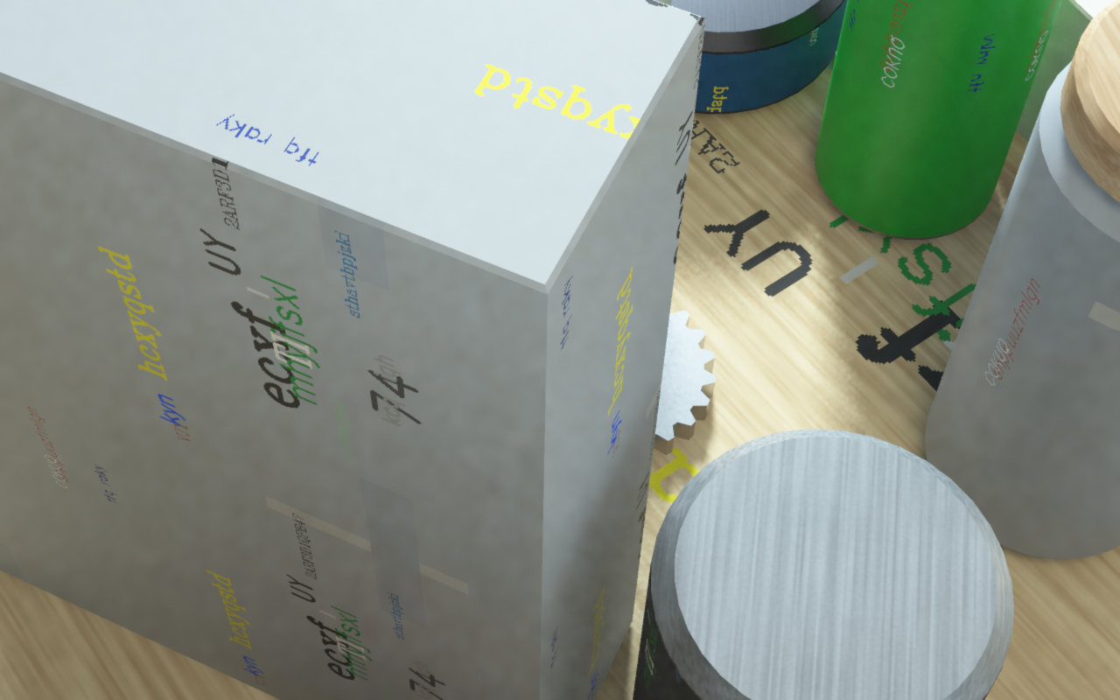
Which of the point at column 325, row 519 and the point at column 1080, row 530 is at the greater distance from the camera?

point at column 1080, row 530

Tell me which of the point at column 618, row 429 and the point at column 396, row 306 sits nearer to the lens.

point at column 396, row 306

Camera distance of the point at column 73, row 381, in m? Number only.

0.335

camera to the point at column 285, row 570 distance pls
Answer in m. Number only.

0.364

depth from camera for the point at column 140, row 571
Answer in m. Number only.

0.405

